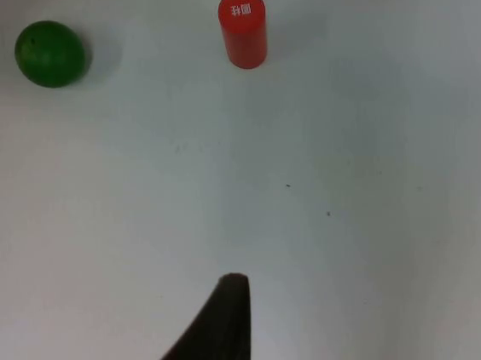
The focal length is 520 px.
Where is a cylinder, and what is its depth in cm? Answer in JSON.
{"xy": [244, 29], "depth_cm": 31.9}
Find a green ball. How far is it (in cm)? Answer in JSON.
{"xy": [49, 54], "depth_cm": 33.9}
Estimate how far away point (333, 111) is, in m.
0.368
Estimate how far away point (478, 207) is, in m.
0.352
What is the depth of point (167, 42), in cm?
38.2
